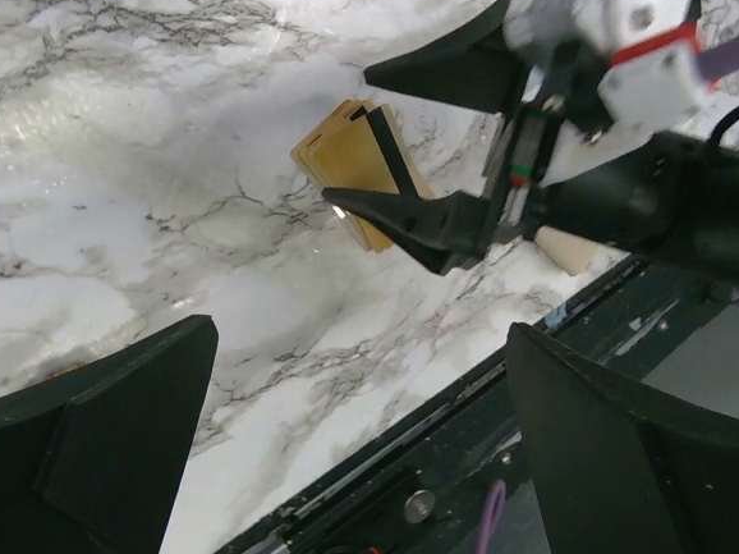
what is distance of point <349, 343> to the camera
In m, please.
0.356 m
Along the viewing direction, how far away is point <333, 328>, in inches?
13.7 in
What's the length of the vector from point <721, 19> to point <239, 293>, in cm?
53.0 cm
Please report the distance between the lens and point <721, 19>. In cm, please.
48.1 cm
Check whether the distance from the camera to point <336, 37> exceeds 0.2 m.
yes
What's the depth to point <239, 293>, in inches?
12.2 in
